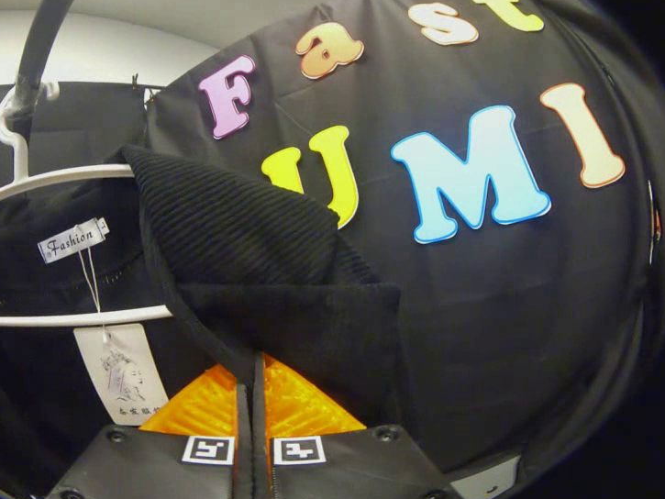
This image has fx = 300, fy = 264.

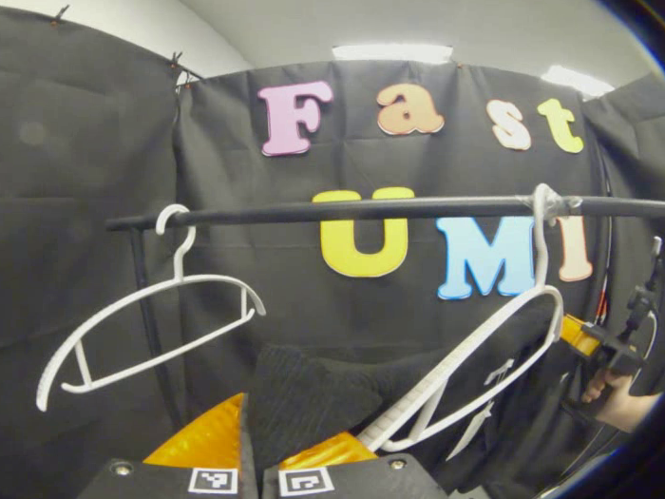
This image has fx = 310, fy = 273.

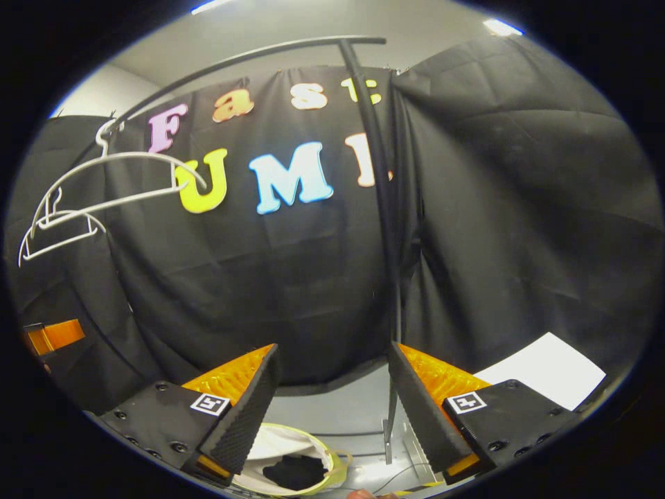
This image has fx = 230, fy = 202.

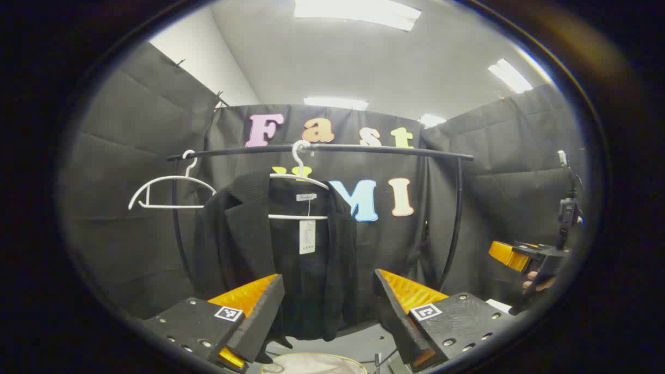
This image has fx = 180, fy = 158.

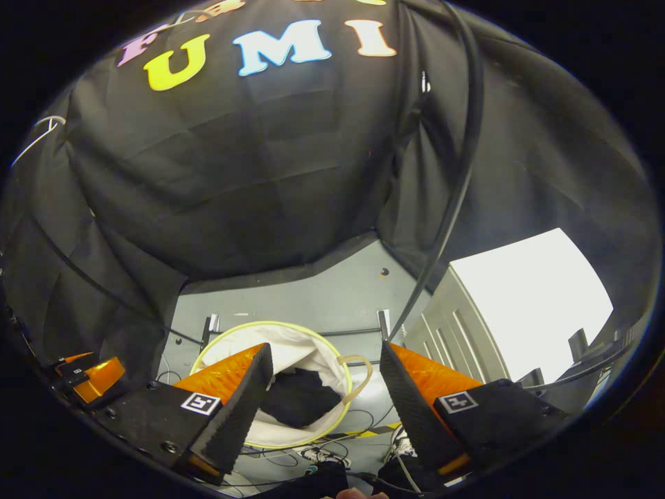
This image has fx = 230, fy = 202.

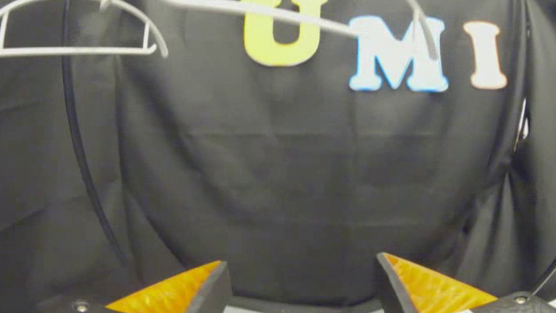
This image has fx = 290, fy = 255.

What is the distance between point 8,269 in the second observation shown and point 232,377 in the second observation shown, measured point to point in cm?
84.1 cm
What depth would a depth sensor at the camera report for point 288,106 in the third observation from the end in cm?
122.2 cm
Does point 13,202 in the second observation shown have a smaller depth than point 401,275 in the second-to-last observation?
Yes
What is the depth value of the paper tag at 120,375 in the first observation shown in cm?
13.0 cm
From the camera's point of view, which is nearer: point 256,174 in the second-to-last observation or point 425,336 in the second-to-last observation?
Point 425,336 in the second-to-last observation
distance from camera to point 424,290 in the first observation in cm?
69.7 cm
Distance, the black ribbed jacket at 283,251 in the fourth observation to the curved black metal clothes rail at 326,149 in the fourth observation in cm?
28.5 cm
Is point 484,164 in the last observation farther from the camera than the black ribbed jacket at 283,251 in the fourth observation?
Yes
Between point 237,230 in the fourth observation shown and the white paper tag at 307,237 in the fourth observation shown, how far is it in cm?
20.5 cm
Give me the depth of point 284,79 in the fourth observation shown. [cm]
219.7 cm
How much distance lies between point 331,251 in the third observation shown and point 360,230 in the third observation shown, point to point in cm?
15.8 cm
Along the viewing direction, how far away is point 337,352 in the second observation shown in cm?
95.2 cm
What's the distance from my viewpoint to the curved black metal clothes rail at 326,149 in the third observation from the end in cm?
39.7 cm
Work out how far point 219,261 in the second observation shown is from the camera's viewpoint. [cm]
96.5 cm
